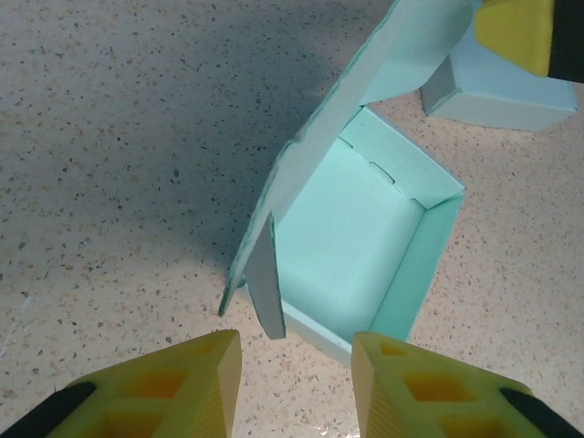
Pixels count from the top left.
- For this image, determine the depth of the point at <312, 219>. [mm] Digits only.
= 261
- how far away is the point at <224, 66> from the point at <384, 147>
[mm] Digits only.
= 135
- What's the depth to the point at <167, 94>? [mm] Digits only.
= 246
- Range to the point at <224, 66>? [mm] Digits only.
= 267
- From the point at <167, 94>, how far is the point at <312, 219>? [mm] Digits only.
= 135
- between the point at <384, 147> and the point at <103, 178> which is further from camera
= point at <384, 147>
